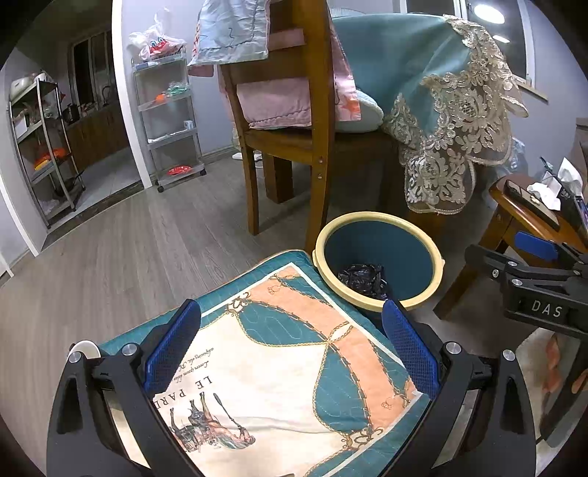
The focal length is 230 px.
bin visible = YES
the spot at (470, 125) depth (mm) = 278
